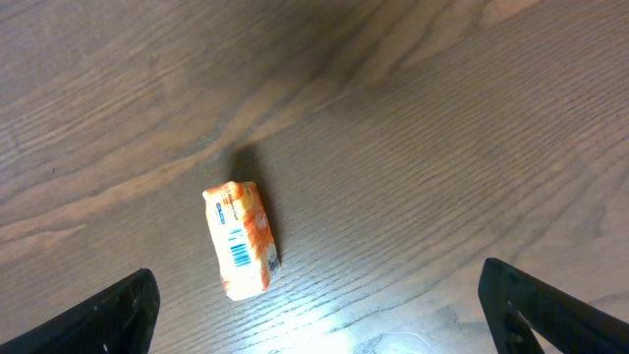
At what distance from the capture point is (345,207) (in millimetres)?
253

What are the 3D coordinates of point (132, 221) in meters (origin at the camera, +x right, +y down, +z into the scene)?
(-0.151, 0.039, 0.267)

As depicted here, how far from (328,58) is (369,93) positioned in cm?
4.3

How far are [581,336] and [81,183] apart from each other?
327 mm

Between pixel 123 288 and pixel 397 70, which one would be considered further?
pixel 397 70

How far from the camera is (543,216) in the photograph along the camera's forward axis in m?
0.24

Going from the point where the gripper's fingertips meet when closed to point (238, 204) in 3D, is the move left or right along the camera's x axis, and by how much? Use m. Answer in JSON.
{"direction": "left", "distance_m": 0.047}

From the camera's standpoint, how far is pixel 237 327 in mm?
258

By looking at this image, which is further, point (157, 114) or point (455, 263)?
point (157, 114)

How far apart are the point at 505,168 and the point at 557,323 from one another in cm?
20.5

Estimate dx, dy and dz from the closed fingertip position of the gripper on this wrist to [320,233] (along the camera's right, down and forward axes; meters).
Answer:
(0.008, 0.011, 0.159)

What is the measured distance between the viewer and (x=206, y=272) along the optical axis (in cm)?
26.1

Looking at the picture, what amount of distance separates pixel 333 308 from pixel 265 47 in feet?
0.71

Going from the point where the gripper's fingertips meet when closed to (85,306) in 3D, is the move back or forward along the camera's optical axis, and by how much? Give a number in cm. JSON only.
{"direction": "back", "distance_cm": 2.4}

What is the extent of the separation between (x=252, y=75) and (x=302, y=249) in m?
0.15

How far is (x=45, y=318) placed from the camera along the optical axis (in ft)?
0.89

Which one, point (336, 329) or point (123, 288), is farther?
point (336, 329)

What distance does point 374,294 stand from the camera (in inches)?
9.82

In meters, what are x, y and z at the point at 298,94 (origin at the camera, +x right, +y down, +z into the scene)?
(-0.011, -0.065, 0.258)

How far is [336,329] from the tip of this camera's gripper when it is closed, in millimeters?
180

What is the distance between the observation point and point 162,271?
10.38 inches

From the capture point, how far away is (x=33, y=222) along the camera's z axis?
27.4 cm

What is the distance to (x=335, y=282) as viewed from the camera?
252mm

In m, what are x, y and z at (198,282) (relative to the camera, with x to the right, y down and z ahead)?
(-0.093, 0.088, 0.261)

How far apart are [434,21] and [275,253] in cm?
22.2
